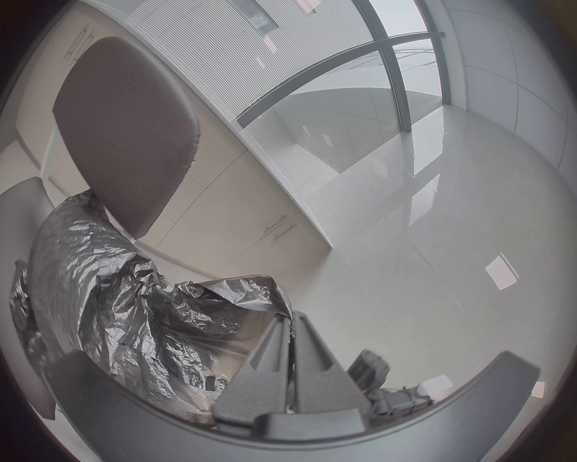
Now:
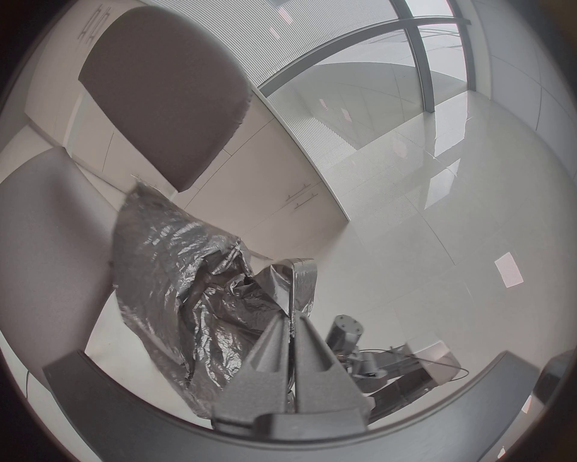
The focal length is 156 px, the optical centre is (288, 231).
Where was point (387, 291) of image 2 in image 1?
[376, 317]
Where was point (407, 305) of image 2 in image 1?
[398, 330]
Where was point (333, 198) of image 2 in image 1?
[313, 226]
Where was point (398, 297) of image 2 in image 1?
[388, 323]
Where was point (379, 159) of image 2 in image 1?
[360, 183]
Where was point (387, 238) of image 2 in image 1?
[372, 262]
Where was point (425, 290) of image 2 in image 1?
[415, 313]
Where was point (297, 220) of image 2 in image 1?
[279, 250]
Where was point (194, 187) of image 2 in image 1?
[170, 220]
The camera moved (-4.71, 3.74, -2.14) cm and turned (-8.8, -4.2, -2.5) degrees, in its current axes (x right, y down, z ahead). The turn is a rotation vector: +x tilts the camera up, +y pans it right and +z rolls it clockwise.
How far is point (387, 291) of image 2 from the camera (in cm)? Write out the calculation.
Same point in image 1: (376, 317)
Lens distortion: too large to triangulate
Depth by eye ≈ 72.6 cm
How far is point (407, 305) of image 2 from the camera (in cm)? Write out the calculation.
Same point in image 1: (398, 330)
Lens distortion: too large to triangulate
Depth by eye ≈ 63.1 cm
